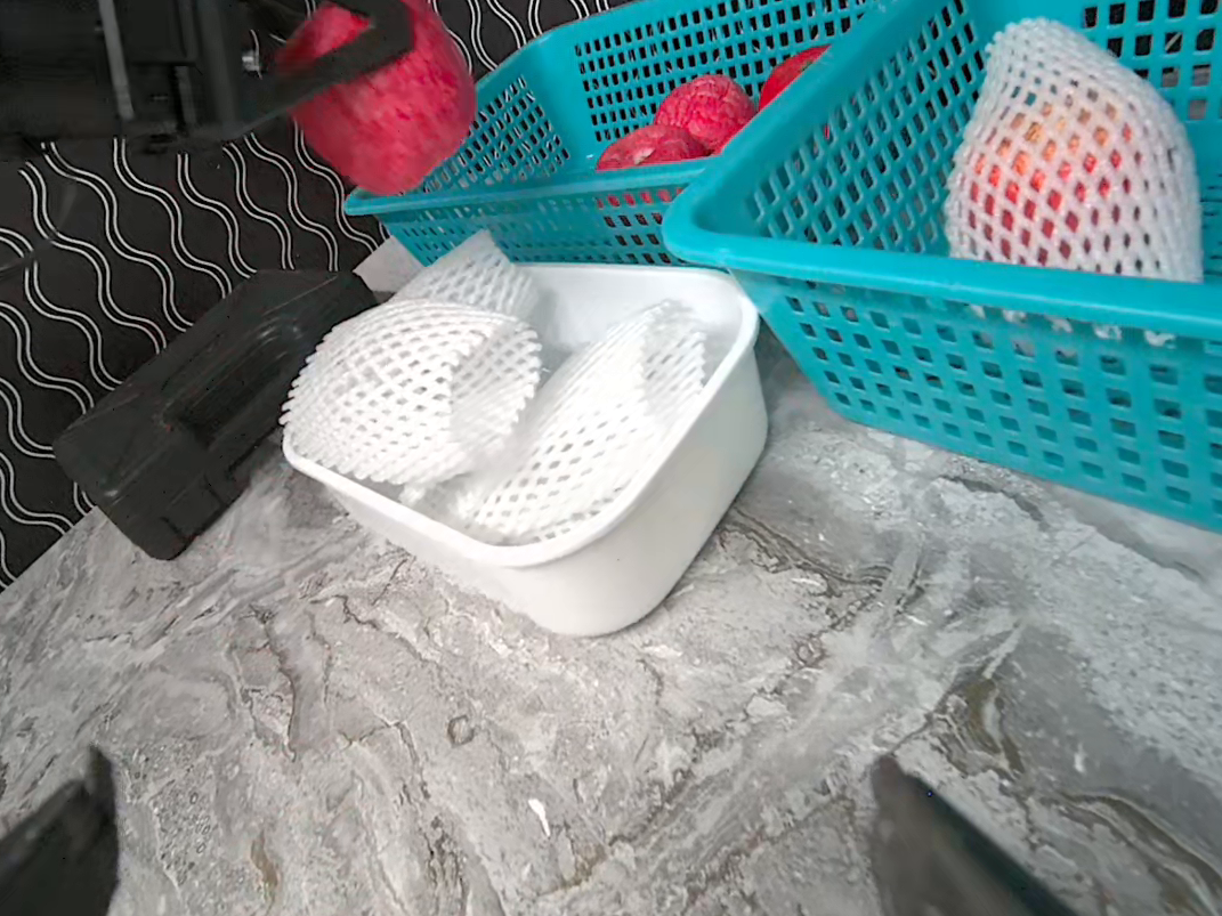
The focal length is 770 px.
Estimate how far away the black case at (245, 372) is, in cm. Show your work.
True span ≈ 22.5 cm
Edge pixels: (103, 510), (350, 273)
Span in pixels = √((350 − 103)² + (510 − 273)²) = 342 px
Distance from the camera = focal length × true span / span in pixels = 770 × 22.5 / 342 = 50.7 cm
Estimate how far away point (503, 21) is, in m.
0.73
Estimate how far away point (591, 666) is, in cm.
29.9
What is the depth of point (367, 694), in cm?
34.2
